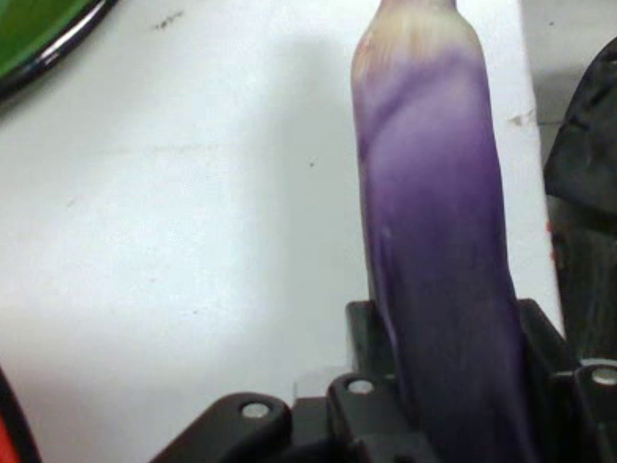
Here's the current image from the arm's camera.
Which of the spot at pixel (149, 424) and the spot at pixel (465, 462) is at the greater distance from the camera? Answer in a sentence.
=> Of the pair the spot at pixel (149, 424) and the spot at pixel (465, 462), the one farther out is the spot at pixel (149, 424).
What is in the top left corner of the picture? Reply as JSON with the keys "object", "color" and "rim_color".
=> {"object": "round dish", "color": "green", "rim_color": "black"}
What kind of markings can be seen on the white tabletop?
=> small dark specks and scuffs
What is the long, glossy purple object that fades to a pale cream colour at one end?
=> It is an eggplant.
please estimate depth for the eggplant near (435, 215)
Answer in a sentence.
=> The depth at the eggplant near (435, 215) is 7.0 inches.
